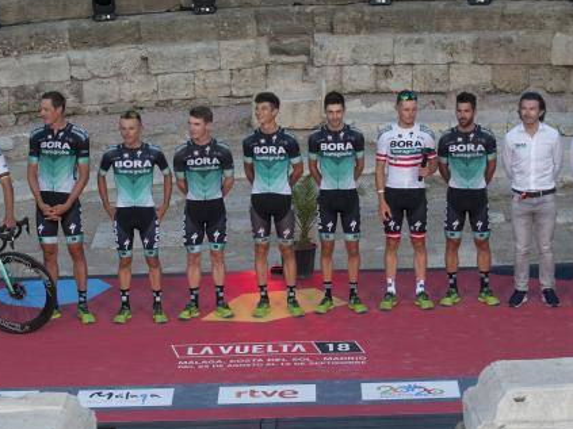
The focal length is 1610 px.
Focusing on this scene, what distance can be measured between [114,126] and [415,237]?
7.38 m

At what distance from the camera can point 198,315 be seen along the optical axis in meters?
13.6

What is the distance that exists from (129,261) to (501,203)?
522cm

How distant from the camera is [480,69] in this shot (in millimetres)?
21092

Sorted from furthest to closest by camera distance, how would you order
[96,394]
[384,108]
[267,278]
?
[384,108] → [267,278] → [96,394]

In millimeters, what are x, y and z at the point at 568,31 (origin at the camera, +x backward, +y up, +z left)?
(-20936, 2379, -3664)

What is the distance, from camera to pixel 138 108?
20.8 metres

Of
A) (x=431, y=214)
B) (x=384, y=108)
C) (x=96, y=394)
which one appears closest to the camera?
(x=96, y=394)

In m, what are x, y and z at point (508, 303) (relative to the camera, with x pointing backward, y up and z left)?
(-13.78, -0.76, -1.89)

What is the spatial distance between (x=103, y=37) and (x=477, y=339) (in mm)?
9508

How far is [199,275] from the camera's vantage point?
1373 centimetres

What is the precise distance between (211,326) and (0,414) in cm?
464

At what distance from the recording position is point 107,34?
2096 cm

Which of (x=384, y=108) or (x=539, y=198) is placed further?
(x=384, y=108)

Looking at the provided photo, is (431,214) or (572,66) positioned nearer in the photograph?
(431,214)

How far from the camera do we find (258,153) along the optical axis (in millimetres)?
13388

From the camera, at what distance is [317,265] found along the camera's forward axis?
1531 cm

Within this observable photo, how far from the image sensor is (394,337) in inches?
513

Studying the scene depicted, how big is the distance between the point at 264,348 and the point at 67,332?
1.75 metres

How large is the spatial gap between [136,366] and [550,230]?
3.73m

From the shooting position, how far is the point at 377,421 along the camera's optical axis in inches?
437

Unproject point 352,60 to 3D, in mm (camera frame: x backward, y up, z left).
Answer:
(-21023, 2023, -870)

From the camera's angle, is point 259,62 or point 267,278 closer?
point 267,278
